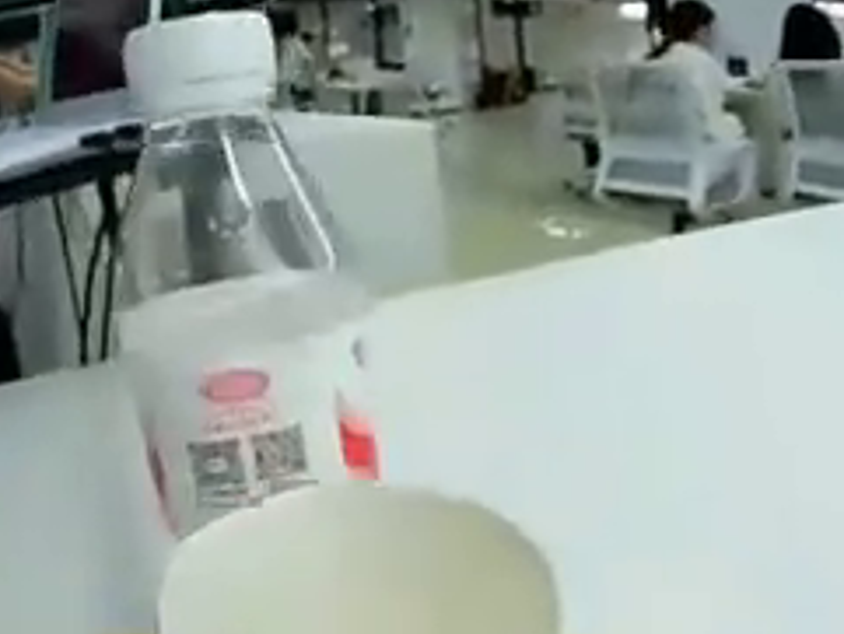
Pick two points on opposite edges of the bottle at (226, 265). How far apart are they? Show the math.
Actual size ≈ 4.8 cm
Edge pixels: (122, 290), (337, 240)
Size in the image = √((337 - 122)² + (290 - 240)²) = 221 px
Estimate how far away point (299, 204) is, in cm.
15.4
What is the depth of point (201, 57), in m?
0.142
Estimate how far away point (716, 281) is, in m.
0.494
